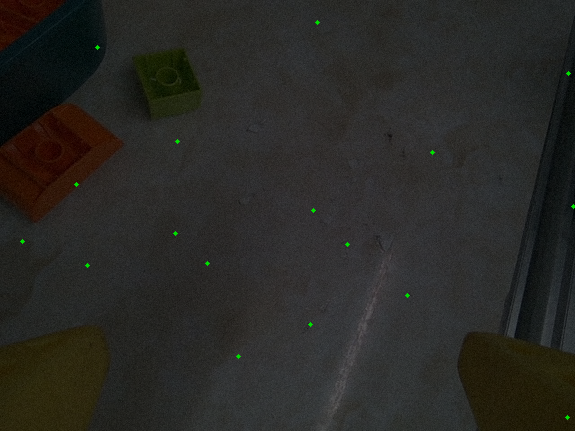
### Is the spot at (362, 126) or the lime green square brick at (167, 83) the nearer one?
The lime green square brick at (167, 83).

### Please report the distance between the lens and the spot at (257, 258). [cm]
21.3 cm.

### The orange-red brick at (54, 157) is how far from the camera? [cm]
18.1 cm.

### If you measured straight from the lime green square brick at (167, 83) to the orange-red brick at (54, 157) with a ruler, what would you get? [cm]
7.8 cm.

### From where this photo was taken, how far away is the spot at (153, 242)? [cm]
20.0 cm.

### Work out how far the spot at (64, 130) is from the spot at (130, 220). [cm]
5.7 cm.

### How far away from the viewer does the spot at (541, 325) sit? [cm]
25.3 cm.

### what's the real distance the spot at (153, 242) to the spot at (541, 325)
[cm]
27.3 cm.

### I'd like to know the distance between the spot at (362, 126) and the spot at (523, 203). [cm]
14.7 cm.

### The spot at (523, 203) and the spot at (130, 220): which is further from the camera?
The spot at (523, 203).

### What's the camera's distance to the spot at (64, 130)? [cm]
18.3 cm.

